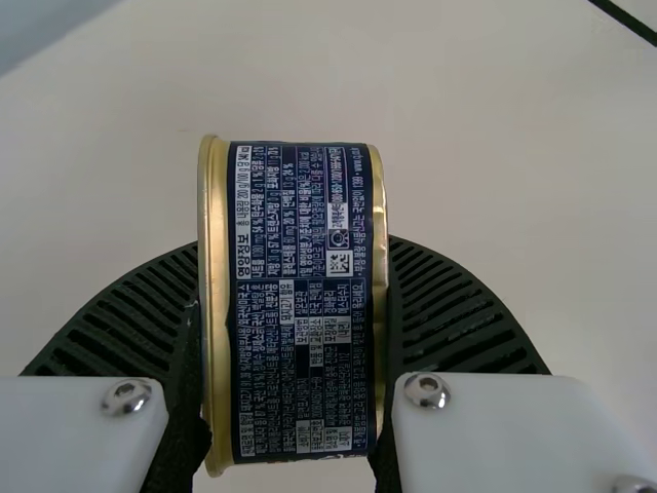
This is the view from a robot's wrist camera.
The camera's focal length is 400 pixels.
What is the real-world size of the can located at column 293, row 221 at its longest?
(A) 4 centimetres
(B) 8 centimetres
(B) 8 centimetres
Compute the depth of the can located at column 293, row 221 in camera coordinates.
(A) 15 centimetres
(B) 10 centimetres
(B) 10 centimetres
check: width of the can located at column 293, row 221 < 10 centimetres?
(A) Yes
(B) No
(A) Yes
